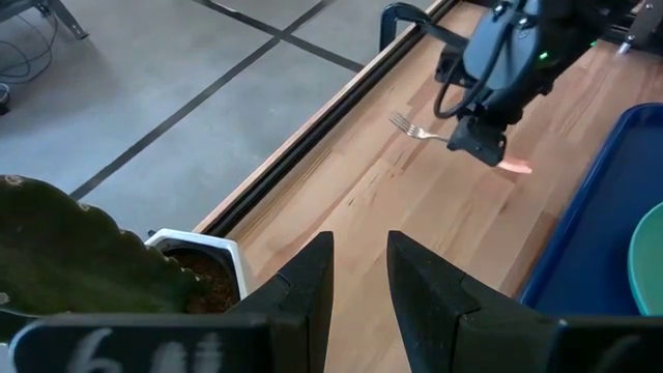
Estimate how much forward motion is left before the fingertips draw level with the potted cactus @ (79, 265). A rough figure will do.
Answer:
Around 5 centimeters to go.
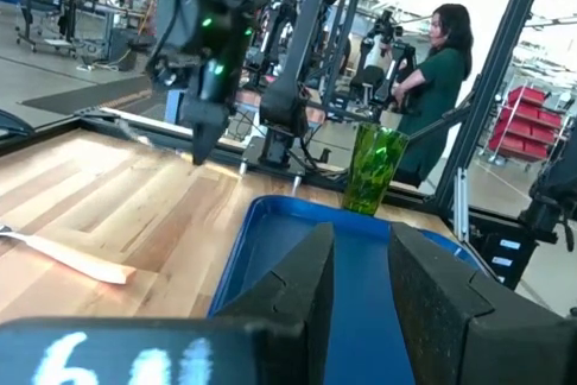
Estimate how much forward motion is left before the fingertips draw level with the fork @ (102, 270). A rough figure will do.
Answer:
Around 21 centimeters to go.
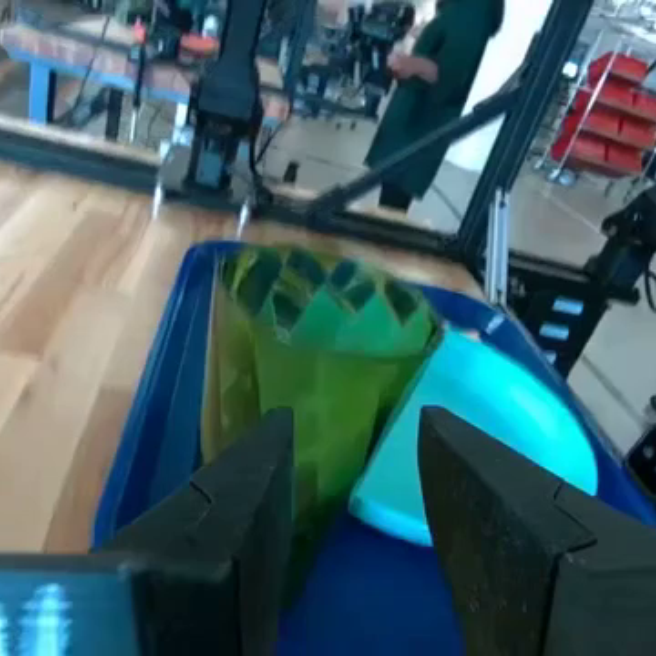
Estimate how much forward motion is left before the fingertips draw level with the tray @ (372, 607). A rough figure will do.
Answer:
Around 14 centimeters to go.
